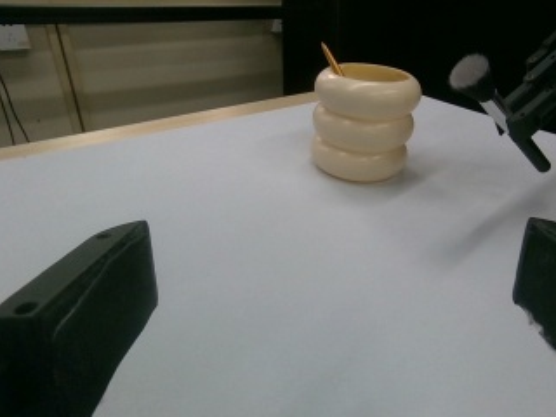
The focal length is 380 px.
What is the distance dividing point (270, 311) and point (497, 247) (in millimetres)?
191

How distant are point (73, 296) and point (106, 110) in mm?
1625

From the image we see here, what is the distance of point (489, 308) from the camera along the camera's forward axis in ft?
0.769

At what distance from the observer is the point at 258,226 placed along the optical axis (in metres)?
0.303

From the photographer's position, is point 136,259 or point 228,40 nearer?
point 136,259

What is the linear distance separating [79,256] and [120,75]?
63.16 inches

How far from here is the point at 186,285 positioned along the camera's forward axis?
0.245 metres

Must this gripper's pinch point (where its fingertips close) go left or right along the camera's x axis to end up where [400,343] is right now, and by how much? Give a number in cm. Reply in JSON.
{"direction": "right", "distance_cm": 5.4}

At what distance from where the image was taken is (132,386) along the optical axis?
0.608ft

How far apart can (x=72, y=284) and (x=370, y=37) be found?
4.546 feet

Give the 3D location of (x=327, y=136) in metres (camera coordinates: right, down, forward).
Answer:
(0.048, -0.070, 0.361)

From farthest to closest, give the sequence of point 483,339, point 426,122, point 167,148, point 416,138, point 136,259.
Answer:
point 426,122 → point 416,138 → point 167,148 → point 483,339 → point 136,259

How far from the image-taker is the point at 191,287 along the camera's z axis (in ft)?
0.798

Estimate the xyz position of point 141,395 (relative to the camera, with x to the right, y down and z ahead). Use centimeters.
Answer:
(-6.5, 8.9, 18.1)

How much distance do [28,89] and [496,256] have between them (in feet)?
4.927

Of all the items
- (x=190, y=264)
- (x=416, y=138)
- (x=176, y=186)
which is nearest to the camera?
(x=190, y=264)

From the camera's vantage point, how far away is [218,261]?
26.6 cm

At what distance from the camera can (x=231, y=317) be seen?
22.4 cm

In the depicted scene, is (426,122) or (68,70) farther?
(68,70)

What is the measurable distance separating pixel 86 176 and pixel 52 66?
1221 millimetres

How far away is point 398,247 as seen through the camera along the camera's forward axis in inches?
11.27

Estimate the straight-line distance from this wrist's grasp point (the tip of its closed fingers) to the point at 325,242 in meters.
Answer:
0.179

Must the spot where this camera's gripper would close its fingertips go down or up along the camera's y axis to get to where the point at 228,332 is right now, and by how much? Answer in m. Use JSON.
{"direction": "down", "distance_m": 0.064}

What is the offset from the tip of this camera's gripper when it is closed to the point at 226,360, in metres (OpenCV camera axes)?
(-0.043, 0.073, 0.087)

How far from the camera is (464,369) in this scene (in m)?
0.197

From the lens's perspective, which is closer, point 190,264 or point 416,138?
point 190,264

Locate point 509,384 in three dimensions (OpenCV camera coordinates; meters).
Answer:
(0.121, 0.092, 0.190)
